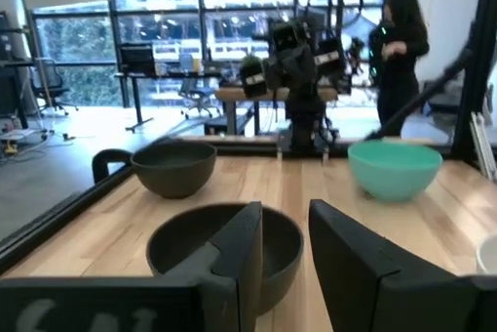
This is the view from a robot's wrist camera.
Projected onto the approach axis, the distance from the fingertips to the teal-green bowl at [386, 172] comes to 36.0 cm.
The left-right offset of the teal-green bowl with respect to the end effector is 19.5 cm right.
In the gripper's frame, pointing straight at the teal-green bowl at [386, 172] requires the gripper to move down.
